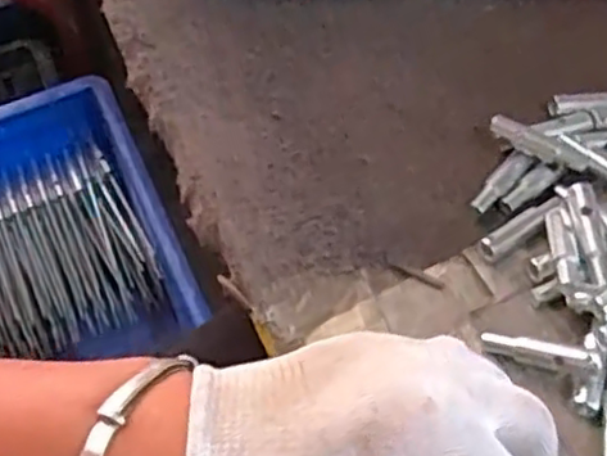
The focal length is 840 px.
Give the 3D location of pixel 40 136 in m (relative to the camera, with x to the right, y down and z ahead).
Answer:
(-0.214, -0.074, 0.686)

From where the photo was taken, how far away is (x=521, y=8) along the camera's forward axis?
1.662 feet

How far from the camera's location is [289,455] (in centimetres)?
25.9

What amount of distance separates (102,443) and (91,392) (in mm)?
18

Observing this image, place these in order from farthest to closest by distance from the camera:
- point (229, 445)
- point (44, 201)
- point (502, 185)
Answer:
1. point (44, 201)
2. point (502, 185)
3. point (229, 445)

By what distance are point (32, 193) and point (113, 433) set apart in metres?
0.469

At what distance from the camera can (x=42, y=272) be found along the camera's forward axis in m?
0.720

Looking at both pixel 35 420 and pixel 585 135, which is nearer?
pixel 35 420

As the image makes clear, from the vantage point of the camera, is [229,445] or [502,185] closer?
[229,445]

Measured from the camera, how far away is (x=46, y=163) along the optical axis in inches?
27.53

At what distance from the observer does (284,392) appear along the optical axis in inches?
10.75

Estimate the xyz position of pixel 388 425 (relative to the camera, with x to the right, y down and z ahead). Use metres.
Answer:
(0.027, 0.062, 0.264)

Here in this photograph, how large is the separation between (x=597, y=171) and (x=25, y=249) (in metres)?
0.485

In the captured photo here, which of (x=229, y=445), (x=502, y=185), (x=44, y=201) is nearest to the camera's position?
(x=229, y=445)

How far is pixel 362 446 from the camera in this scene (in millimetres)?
262

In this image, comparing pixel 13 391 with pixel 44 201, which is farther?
pixel 44 201

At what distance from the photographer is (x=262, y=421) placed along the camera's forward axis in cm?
26.5

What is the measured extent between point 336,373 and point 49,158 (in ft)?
1.608

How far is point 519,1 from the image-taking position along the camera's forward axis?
0.507m

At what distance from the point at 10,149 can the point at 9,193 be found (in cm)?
3.7

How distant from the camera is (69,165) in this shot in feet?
2.296

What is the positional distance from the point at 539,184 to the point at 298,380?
7.83 inches

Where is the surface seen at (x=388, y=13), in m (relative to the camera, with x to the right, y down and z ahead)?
(0.053, -0.135, 0.522)
